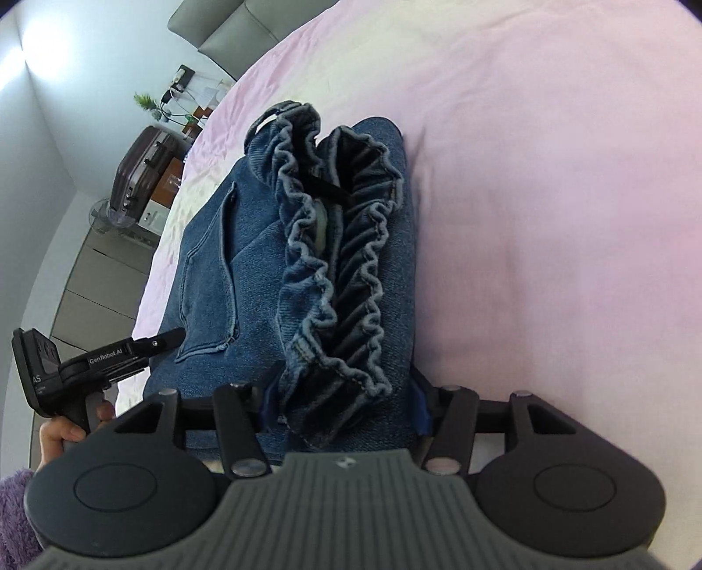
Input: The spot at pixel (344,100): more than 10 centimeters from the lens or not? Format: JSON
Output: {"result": true}
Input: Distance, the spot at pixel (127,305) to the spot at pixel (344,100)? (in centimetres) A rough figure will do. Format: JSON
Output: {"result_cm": 283}
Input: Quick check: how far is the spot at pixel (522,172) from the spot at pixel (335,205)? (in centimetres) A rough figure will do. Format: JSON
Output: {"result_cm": 9}
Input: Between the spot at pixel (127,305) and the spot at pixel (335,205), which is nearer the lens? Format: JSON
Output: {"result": "spot at pixel (335,205)"}
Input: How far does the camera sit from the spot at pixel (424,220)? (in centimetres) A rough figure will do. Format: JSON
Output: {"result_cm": 17}
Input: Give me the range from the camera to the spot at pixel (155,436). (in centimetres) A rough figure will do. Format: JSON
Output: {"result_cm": 6}
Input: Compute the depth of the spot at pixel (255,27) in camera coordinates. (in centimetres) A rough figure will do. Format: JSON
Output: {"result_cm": 75}
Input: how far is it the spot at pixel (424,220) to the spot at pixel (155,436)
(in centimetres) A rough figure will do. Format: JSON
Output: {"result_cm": 16}
